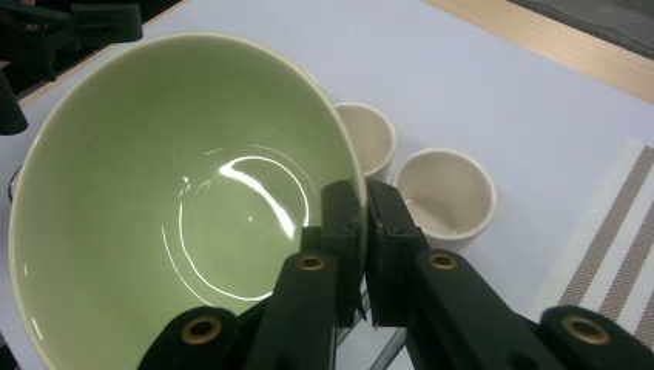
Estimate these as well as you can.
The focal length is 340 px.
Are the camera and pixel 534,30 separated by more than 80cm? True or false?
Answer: False.
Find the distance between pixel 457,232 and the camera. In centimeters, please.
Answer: 25.5
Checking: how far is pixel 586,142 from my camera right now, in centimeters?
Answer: 29.2
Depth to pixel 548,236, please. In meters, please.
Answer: 0.256
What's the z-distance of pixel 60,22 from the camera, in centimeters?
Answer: 20.1
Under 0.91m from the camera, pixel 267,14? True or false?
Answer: True.
